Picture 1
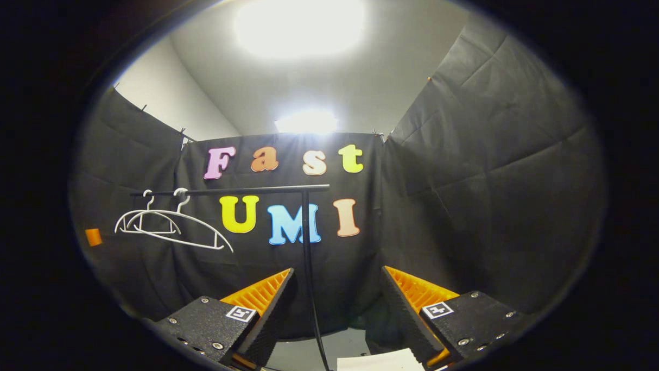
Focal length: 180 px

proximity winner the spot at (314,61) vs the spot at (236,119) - the spot at (314,61)
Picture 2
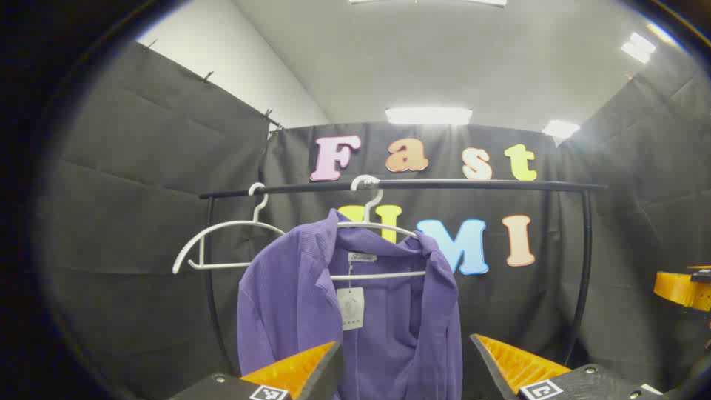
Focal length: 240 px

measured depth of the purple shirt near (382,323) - 42 cm
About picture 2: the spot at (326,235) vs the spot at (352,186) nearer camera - the spot at (326,235)
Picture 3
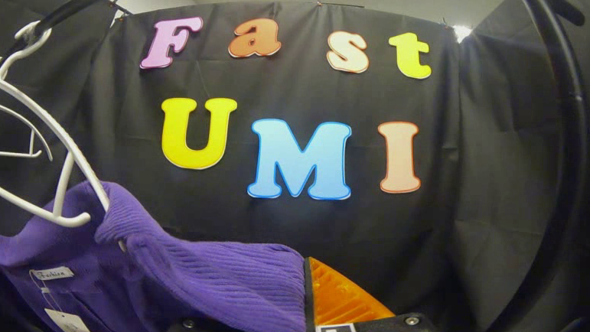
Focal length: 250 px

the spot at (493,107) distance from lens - 64 cm
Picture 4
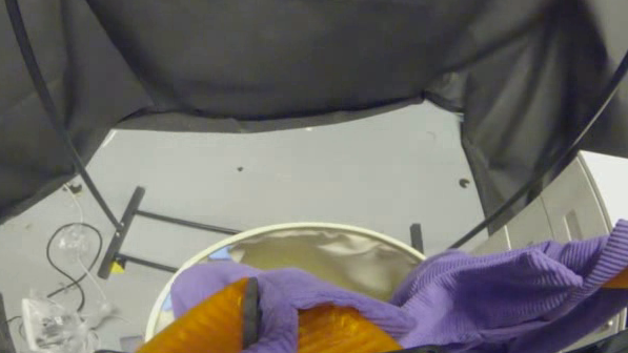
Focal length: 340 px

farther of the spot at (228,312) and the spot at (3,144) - the spot at (3,144)
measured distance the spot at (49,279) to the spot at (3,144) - 46 cm
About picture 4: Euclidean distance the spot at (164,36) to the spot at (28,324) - 101 cm
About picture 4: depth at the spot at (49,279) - 70 cm
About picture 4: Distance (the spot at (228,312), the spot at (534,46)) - 129 cm
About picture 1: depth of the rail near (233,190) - 40 cm
